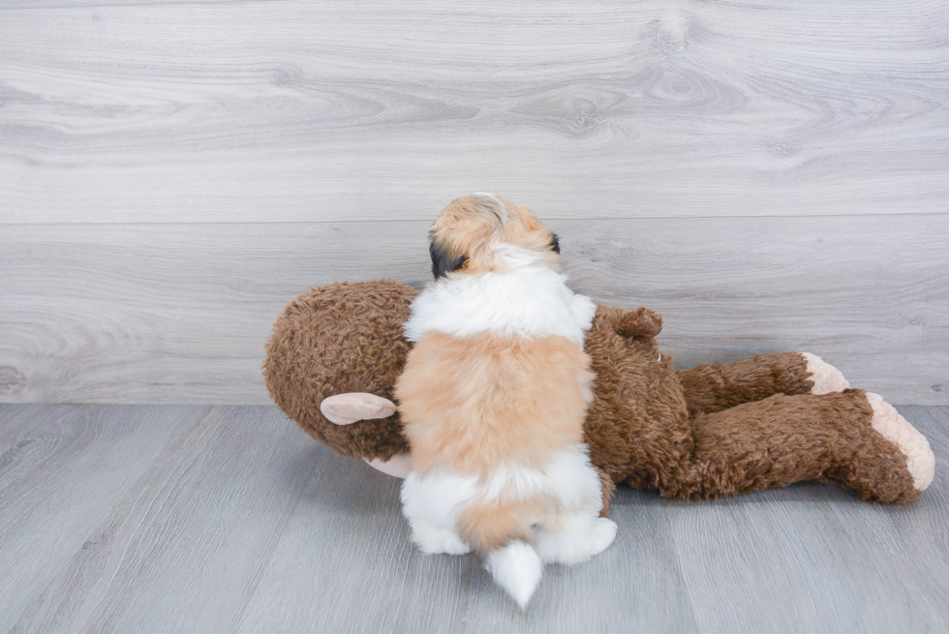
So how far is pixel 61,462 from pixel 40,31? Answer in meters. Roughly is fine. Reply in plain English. Estimated: 0.38 meters.
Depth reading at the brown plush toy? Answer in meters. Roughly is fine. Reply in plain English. 0.64 meters, roughly.
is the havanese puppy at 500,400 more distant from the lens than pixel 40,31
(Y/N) N
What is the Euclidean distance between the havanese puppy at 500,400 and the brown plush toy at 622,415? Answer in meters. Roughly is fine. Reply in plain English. Somewhere around 0.12 meters.
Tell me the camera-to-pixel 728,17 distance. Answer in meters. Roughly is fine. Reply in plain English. Roughly 0.68 meters from the viewpoint.
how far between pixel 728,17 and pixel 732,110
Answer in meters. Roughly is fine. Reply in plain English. ~0.07 meters
